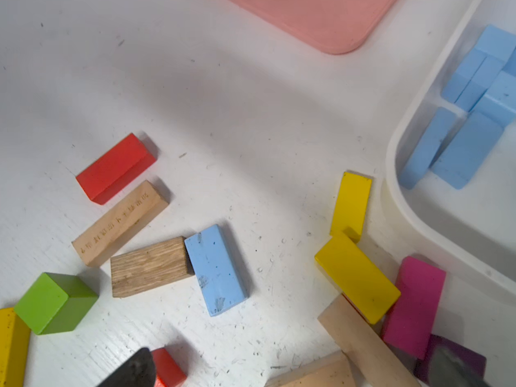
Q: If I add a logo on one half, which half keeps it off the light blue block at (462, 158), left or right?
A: left
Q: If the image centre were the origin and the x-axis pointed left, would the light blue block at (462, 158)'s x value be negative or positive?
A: negative
